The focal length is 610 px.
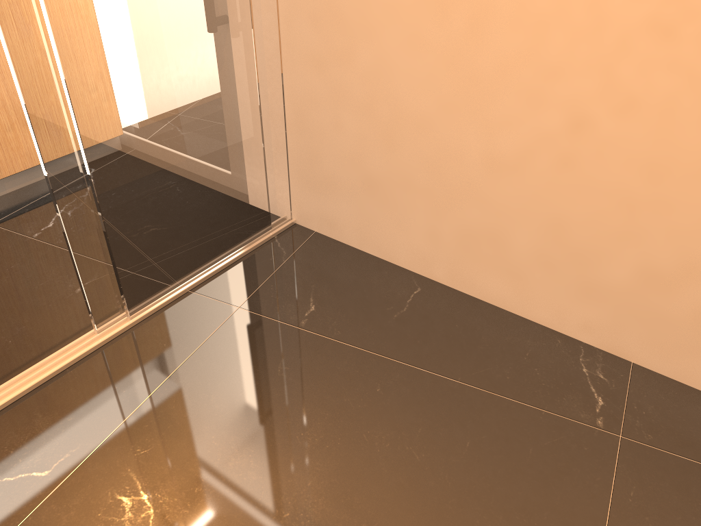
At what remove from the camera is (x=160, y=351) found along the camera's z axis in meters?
2.05

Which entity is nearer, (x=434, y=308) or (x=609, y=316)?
(x=609, y=316)

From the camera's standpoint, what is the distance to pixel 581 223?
1.89m

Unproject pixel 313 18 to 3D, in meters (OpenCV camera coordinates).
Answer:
(-0.13, -0.86, 2.14)

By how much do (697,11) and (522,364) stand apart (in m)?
1.11

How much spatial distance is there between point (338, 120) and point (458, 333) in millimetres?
907

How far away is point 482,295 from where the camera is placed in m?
2.26

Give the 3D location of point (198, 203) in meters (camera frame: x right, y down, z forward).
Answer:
(-0.56, -0.22, 2.22)

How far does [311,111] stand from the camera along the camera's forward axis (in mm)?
2359

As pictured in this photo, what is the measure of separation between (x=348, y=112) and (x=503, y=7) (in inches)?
27.8

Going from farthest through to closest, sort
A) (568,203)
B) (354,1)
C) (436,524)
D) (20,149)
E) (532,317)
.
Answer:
(20,149) → (532,317) → (354,1) → (568,203) → (436,524)

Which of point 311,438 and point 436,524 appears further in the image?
point 311,438

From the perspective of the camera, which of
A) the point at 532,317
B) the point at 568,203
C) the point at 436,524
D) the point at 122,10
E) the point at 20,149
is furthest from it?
the point at 20,149

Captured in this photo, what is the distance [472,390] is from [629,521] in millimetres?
552

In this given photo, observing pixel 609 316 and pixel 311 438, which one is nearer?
pixel 311 438

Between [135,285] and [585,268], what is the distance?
4.97ft

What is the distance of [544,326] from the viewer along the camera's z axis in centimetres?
215

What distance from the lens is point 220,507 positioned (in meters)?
1.57

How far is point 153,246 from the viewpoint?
2119 millimetres

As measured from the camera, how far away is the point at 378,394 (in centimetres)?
189

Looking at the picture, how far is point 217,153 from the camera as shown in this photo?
221 centimetres

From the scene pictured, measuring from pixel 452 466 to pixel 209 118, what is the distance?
1393mm

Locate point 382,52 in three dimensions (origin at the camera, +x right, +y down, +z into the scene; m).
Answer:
(0.11, -0.71, 2.04)
